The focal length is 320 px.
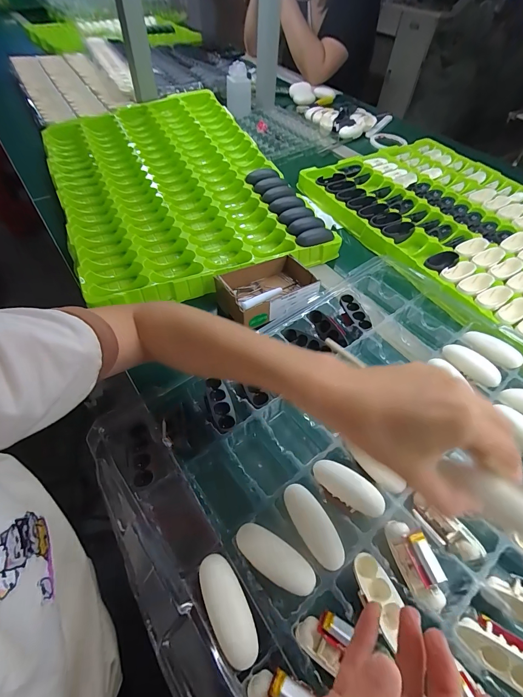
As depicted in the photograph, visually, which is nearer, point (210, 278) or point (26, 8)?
point (210, 278)

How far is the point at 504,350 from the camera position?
0.373 meters

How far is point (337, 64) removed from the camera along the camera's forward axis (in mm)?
1094

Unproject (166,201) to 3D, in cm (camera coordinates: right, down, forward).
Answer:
(-16.1, -25.0, 54.9)

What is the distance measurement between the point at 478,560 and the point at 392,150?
806 mm

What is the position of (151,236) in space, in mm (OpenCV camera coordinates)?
(-176, -178, 514)

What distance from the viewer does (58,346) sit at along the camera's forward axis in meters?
0.223

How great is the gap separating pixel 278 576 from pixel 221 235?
1.496 feet

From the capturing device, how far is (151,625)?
9.06 inches

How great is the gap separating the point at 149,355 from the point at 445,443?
24.0 cm

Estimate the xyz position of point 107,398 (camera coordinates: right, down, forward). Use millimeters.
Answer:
(-249, 80, 521)

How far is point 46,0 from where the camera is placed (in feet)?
3.902

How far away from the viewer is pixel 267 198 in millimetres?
556

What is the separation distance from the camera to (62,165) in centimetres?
61.4

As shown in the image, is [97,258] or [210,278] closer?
[210,278]

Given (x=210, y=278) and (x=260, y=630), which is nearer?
(x=260, y=630)

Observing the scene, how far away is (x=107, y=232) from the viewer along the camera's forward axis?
0.527 meters

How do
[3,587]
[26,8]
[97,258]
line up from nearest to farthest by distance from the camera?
[3,587] < [97,258] < [26,8]

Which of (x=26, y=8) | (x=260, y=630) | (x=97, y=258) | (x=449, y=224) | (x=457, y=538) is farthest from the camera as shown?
(x=26, y=8)

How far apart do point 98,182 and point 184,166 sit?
0.521 feet

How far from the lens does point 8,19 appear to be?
1.252 meters

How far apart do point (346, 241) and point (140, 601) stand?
58.4 centimetres

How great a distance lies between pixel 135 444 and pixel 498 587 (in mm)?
322
